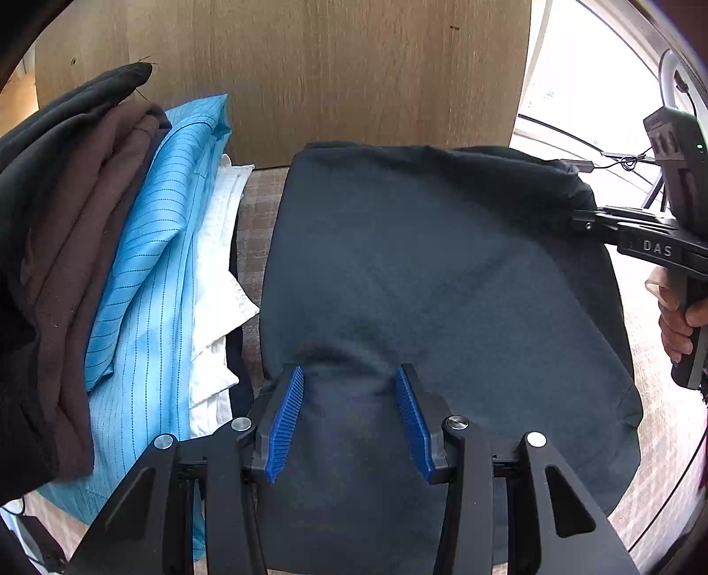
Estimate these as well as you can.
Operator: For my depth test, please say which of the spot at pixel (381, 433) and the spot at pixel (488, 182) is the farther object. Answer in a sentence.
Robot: The farther one is the spot at pixel (488, 182).
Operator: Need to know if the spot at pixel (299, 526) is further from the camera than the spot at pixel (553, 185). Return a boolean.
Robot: False
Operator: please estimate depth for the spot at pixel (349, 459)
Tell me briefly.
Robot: Maybe 4.3 inches.
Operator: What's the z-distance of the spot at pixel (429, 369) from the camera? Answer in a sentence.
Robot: It's about 5.1 inches away.
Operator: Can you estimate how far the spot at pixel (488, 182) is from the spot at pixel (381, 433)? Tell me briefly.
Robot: Approximately 6.6 inches.
